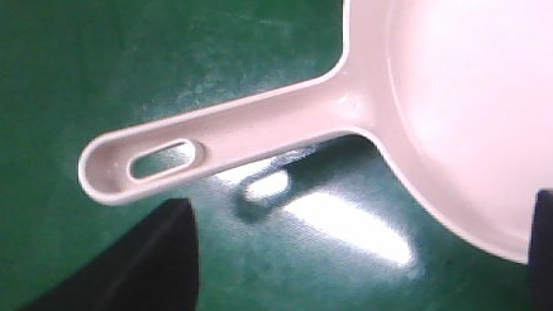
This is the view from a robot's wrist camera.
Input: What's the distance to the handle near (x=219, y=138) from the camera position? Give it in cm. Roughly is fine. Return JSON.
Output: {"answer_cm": 29}
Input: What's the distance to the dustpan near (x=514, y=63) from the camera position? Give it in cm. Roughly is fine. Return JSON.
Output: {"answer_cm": 35}
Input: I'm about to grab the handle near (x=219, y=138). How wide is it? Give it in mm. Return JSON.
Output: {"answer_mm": 28}
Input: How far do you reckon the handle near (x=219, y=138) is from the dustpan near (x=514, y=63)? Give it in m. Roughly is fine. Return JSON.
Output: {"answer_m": 0.17}
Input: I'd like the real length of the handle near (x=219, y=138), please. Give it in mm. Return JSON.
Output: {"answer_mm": 126}
